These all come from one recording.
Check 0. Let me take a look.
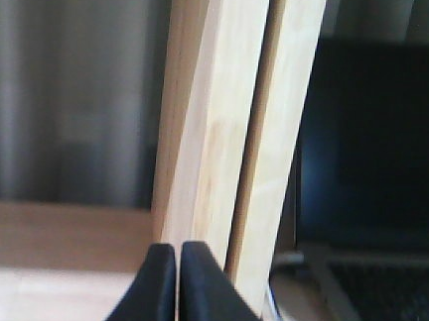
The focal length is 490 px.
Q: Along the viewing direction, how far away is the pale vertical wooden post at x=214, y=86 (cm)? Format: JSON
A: {"result_cm": 20}
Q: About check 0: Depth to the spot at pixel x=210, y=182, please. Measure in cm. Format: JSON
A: {"result_cm": 21}
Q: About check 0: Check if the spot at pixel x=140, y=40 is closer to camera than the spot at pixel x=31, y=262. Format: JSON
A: {"result": false}
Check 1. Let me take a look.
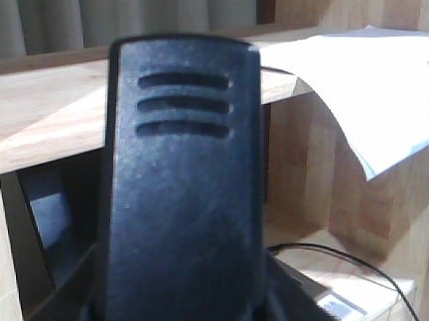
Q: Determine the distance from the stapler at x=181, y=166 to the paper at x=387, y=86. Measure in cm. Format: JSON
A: {"result_cm": 42}
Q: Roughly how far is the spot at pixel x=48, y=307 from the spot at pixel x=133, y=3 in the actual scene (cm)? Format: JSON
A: {"result_cm": 70}
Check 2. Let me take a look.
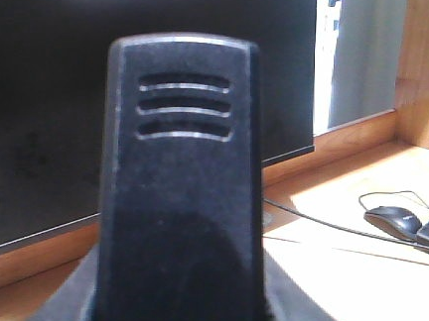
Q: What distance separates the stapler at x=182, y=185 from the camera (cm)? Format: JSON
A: {"result_cm": 10}
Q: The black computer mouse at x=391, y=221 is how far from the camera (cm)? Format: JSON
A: {"result_cm": 84}
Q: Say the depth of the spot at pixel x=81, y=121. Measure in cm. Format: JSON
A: {"result_cm": 55}
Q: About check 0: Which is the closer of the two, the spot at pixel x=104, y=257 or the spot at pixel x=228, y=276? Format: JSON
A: {"result": "spot at pixel x=228, y=276"}
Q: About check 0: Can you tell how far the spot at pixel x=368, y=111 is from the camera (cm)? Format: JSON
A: {"result_cm": 50}
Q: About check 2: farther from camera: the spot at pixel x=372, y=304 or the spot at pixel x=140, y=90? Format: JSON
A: {"result": "spot at pixel x=372, y=304"}
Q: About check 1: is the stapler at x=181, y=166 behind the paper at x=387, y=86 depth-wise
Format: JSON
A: {"result": false}
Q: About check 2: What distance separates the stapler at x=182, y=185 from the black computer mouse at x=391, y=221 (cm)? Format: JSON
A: {"result_cm": 80}
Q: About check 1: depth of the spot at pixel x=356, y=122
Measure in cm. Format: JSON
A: {"result_cm": 42}
